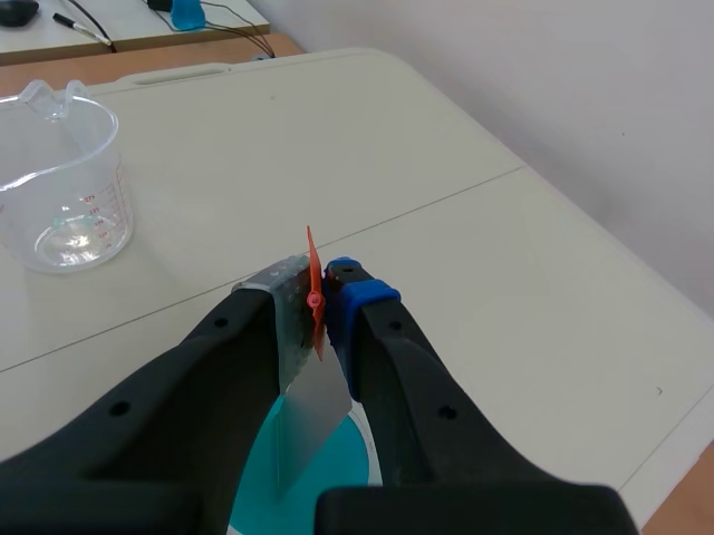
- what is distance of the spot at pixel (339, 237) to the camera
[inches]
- That's 14.3in.
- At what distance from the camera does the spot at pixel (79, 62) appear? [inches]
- It's roughly 30.8in from the lens.
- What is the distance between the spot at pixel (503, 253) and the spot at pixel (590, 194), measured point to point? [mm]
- Just about 271mm.
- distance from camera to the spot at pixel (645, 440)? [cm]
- Maybe 29.9cm.
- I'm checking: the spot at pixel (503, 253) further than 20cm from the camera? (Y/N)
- Y
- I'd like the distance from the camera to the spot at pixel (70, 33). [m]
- Depth: 0.818m.
